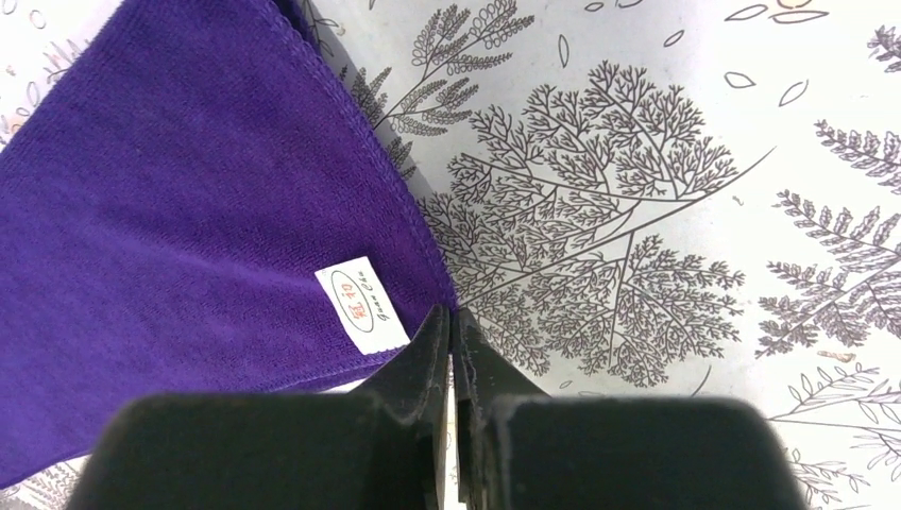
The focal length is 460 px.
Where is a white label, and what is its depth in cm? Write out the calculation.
Location: (349, 281)
Endpoints: (340, 263), (386, 349)
Span in pixels = √((386 − 340)² + (349 − 263)²) = 98 px
Actual span ≈ 3.8 cm
Distance from the camera = focal length × actual span / span in pixels = 460 × 3.8 / 98 = 17.8 cm
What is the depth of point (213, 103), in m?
0.151
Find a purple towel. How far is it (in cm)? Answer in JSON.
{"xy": [201, 181], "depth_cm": 16.8}
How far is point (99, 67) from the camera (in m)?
0.157
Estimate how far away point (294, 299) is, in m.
0.180
